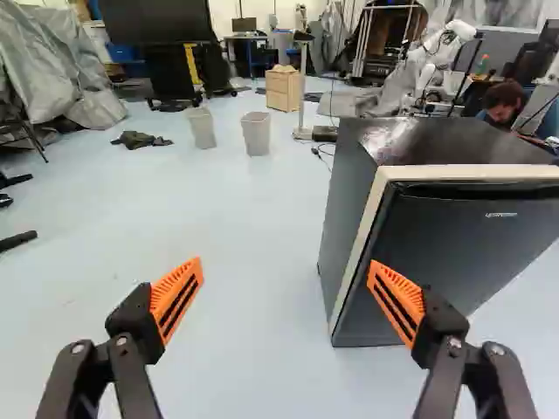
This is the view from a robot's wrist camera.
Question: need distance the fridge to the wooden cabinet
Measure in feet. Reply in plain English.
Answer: roughly 11.4 feet

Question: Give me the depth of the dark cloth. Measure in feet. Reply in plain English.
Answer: It's 7.8 feet away.

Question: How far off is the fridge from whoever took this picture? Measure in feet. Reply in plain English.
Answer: Roughly 1.6 feet from the viewpoint.

